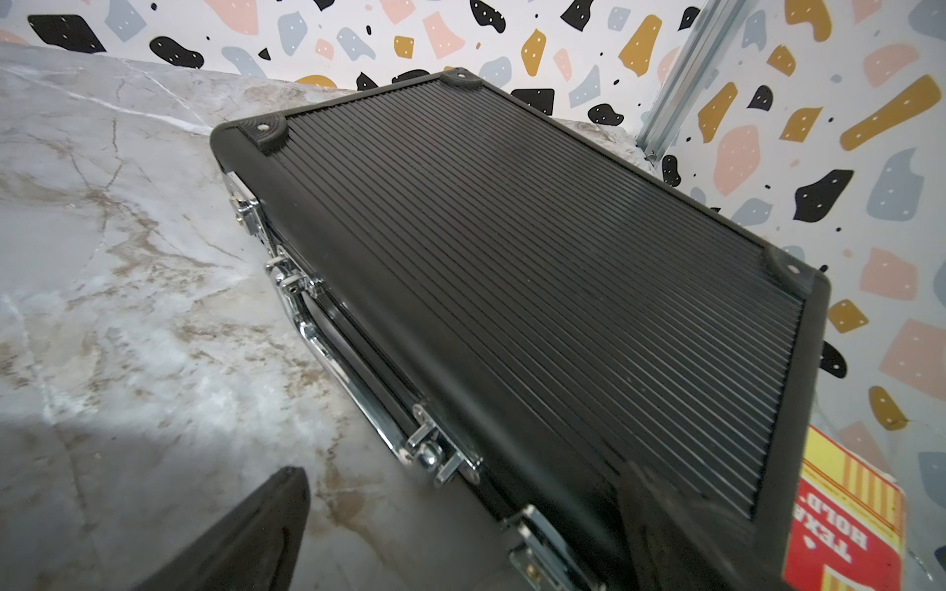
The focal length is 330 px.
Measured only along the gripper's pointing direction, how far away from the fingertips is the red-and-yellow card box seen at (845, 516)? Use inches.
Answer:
1.2 in
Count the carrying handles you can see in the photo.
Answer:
There is one carrying handle.
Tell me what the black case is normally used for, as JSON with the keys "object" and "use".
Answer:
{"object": "black case", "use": "storing and carrying items"}
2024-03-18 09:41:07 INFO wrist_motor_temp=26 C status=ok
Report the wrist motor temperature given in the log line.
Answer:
The wrist motor temperature is 26 C.
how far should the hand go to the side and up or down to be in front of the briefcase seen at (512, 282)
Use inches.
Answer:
Right: 0.7 in, up: 1.1 in
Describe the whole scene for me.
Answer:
A black ridged case with shiny metal latches and a handle lies on a grey marble-patterned surface with brown veins. Behind it are white panels with a terrazzo-style pattern in pink, mustard, black and pale blue. A red and yellow item with white lettering is partly visible at the lower right, and dark gripper fingers show at the bottom edge.
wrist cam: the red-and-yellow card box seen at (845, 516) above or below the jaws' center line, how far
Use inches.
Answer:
Down: 2.4 in
